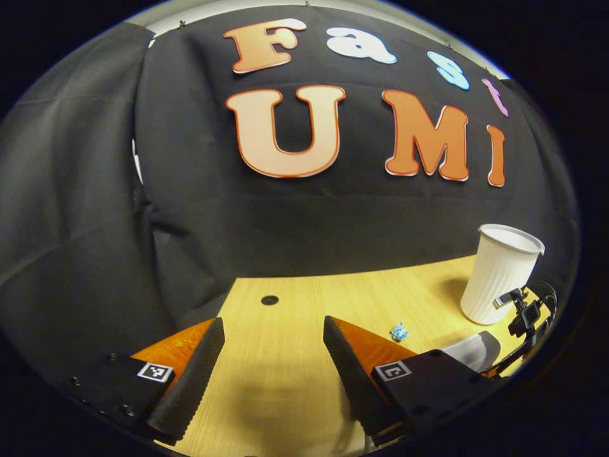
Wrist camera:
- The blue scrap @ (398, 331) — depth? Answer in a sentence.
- The distance from the camera to the blue scrap @ (398, 331) is 0.401 m.
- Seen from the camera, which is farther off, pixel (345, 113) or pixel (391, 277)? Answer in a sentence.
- When pixel (345, 113) and pixel (391, 277) are compared by camera distance, the farther is pixel (391, 277).
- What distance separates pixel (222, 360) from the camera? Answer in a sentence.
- The range from the camera to pixel (222, 360) is 0.334 m.
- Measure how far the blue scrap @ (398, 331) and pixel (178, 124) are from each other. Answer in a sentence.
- The distance of the blue scrap @ (398, 331) from pixel (178, 124) is about 0.862 m.
